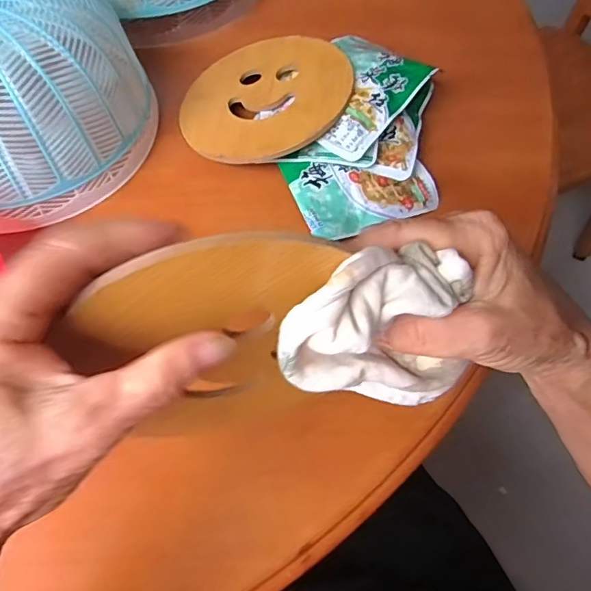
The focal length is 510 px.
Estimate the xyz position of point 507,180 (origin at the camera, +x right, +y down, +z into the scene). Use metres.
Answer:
(0.188, -0.102, 0.452)

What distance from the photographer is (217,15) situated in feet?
1.770

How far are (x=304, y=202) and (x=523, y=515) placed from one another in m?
0.885

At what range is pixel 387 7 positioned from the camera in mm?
581

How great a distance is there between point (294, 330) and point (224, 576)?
213 mm

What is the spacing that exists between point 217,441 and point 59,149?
25.4 centimetres

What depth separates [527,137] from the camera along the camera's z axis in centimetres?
45.9

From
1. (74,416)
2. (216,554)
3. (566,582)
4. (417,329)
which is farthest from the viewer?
(566,582)

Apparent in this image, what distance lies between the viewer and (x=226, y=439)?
0.350 meters

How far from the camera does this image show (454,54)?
537 mm

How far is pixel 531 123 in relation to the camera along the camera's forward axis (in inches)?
18.33

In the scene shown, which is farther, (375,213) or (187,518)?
(375,213)

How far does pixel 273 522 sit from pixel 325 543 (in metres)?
0.036

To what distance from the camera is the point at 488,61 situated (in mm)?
518

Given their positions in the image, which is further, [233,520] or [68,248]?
[233,520]

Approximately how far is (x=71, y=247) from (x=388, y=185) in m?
0.322

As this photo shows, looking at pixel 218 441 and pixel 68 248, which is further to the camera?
pixel 218 441

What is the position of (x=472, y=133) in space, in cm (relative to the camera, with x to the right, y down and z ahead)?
(16.9, -15.5, 48.6)

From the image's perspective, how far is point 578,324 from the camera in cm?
23.8

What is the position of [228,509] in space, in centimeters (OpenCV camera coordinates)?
(-4.5, 14.2, 33.9)

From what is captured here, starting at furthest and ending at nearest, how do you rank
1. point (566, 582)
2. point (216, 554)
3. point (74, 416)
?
point (566, 582)
point (216, 554)
point (74, 416)

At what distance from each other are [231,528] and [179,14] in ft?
1.603

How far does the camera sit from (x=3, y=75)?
0.359 m
